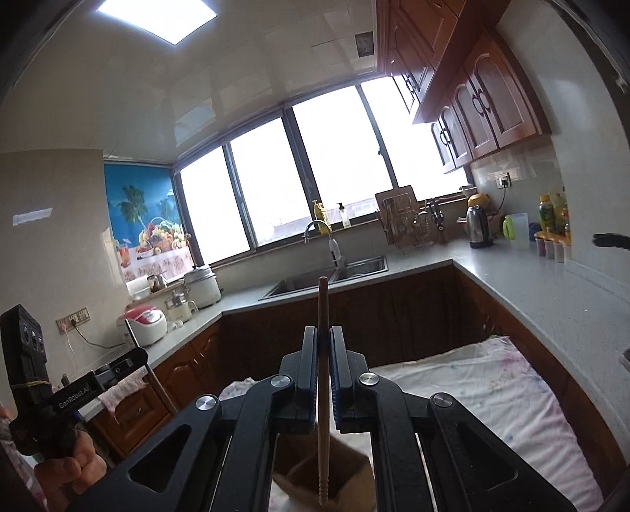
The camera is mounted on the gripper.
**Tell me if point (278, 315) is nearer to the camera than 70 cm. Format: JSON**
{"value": false}

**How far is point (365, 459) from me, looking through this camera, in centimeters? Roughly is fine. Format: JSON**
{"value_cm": 21}

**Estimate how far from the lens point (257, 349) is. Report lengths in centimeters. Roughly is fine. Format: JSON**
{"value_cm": 150}

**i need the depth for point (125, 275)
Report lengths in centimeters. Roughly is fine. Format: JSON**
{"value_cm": 142}

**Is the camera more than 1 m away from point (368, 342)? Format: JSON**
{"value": true}

